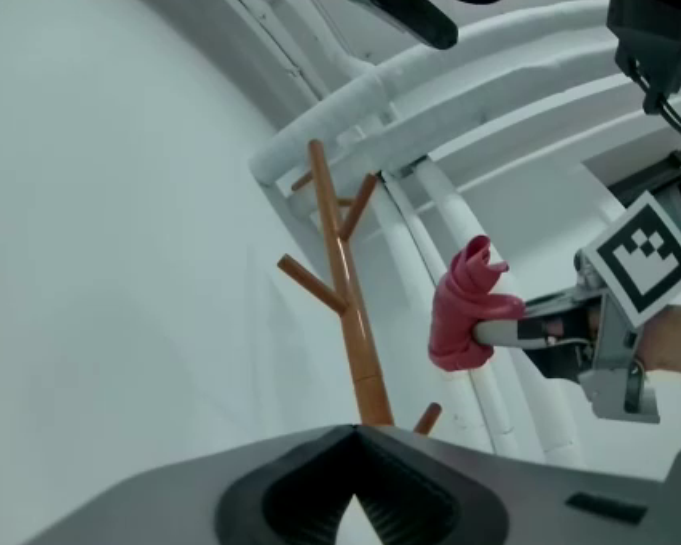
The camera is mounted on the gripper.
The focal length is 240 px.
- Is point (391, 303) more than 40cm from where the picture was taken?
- Yes
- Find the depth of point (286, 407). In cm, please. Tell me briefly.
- 40.5cm, roughly.
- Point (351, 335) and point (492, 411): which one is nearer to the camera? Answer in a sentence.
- Point (351, 335) is closest.
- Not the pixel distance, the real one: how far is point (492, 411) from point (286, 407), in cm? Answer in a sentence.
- The distance is about 44.6cm.
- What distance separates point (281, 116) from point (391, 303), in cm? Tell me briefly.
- Somewhere around 132.5cm.
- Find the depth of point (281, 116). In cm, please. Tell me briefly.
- Looks like 138.4cm.
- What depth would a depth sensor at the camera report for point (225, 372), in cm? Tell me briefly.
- Around 33.8cm.
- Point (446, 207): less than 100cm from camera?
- Yes
